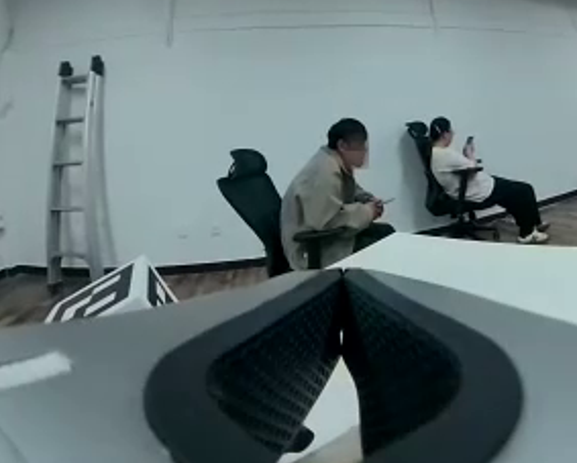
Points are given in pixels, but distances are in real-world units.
- How far do you reckon pixel (396,100) is from pixel (416,82)?
- ~0.28 meters.
- How far is pixel (396,100) from me, looking through this camera?
- ~2.40 meters.
- If I'm looking through this camera, how far away is pixel (310,29)?
- ~2.21 meters.
